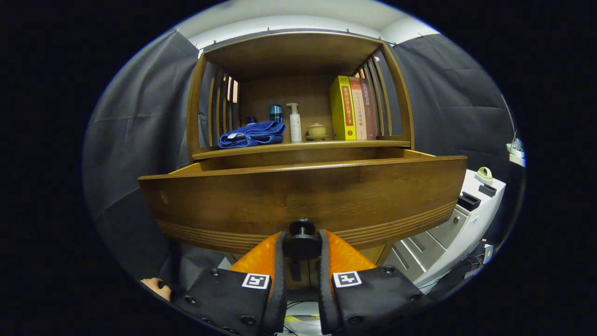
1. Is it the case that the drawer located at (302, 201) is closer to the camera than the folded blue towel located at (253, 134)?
yes
